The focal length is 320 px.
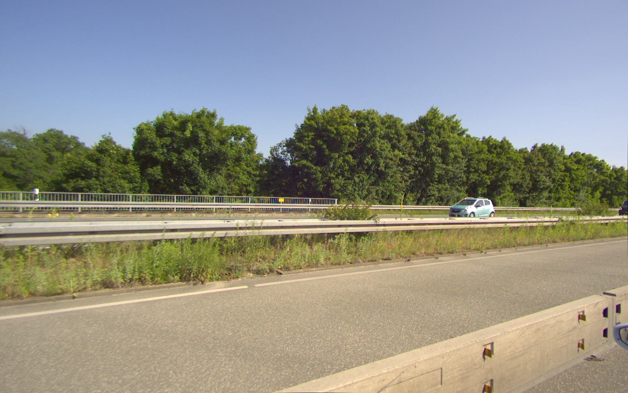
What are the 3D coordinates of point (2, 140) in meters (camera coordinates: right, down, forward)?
(-58.13, -10.34, 59.60)

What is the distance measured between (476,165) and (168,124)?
32.8m

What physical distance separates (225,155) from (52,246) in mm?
18073

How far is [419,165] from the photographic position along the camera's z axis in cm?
3463

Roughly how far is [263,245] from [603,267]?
8203 mm

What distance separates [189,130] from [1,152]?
59532 millimetres

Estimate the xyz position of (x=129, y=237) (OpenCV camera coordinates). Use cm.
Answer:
(-346, 69, 598)

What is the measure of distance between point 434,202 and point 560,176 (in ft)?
90.5

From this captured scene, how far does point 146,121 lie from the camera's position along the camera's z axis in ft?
72.9

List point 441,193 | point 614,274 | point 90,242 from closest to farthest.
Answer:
point 90,242 → point 614,274 → point 441,193

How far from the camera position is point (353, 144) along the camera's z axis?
3099 cm

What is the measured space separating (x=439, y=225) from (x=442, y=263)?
285 centimetres

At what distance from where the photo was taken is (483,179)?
39.1 metres

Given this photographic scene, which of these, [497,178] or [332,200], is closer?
[332,200]

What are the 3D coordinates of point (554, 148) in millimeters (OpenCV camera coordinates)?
(35484, -7165, 48073)

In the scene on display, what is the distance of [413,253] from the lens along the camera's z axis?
8.61m

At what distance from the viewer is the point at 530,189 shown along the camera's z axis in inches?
1835

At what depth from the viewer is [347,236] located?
8.55 metres

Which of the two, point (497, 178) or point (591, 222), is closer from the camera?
point (591, 222)

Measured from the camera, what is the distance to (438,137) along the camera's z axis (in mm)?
33942

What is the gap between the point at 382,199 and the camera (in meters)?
32.3

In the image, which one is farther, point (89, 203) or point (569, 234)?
point (89, 203)

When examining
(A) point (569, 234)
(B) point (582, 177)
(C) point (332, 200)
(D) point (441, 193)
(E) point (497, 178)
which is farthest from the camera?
(B) point (582, 177)
